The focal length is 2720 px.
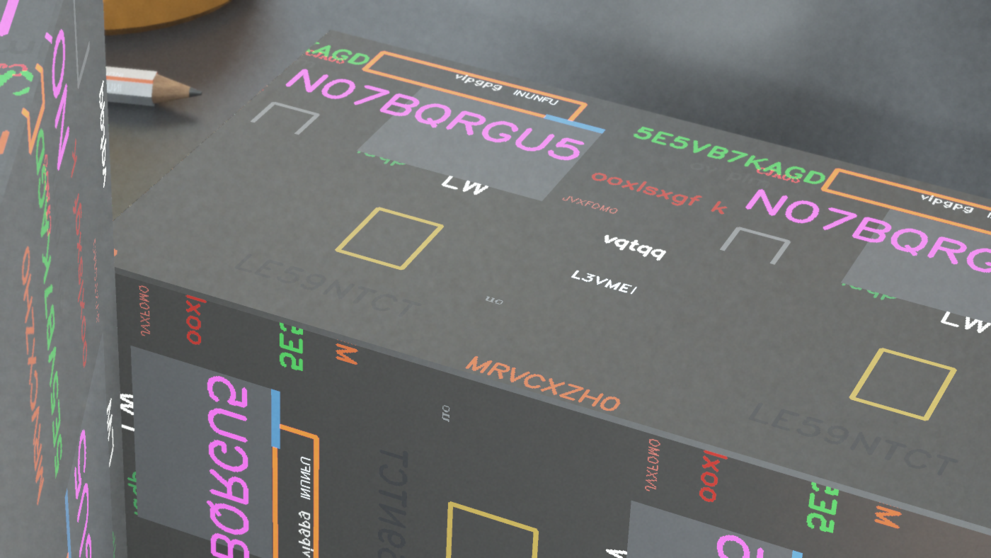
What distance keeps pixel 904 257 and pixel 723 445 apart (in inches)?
3.00

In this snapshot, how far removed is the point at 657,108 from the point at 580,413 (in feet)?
0.912

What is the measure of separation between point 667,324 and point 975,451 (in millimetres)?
65

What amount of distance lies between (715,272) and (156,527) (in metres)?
0.126

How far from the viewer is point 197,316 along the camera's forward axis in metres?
0.520

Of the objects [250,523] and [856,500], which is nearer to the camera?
[856,500]

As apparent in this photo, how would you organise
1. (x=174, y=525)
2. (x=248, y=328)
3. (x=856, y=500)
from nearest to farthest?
(x=856, y=500), (x=248, y=328), (x=174, y=525)

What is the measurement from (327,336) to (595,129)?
0.314ft

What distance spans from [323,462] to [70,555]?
0.066 m

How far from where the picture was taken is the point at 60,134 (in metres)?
0.444

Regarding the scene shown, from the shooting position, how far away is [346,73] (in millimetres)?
593

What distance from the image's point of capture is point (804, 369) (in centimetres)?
50.4

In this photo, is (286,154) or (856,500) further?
(286,154)

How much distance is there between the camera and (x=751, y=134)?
0.748 metres

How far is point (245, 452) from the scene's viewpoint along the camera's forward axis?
53.2cm

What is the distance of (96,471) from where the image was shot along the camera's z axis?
50.6cm

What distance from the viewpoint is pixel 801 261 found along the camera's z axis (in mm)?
535

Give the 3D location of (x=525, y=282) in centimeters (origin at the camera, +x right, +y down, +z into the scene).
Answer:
(0.6, 0.1, 52.5)

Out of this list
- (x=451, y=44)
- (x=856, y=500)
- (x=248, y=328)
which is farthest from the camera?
(x=451, y=44)

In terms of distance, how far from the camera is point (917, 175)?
73.3 centimetres

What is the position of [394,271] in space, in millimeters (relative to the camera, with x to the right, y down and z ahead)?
(-20, -1, 527)

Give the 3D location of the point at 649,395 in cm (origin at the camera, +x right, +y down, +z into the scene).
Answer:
(2.8, 2.1, 49.5)
